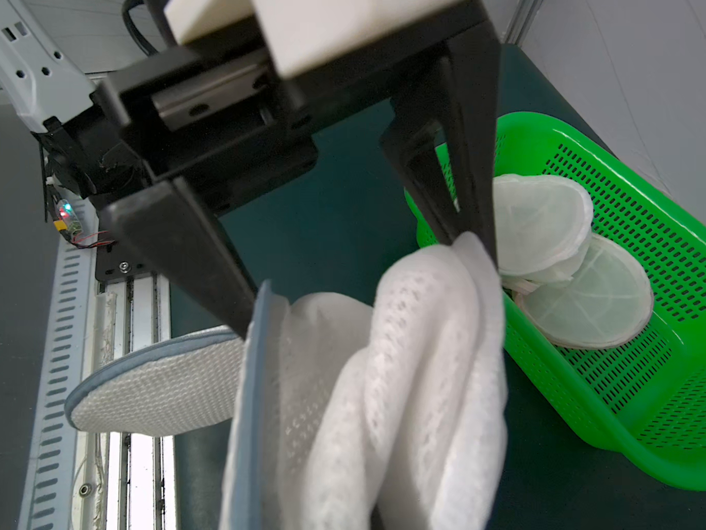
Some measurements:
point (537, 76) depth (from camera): 29.1 inches.
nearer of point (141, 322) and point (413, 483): Point (413, 483).
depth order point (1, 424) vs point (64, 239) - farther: Point (64, 239).
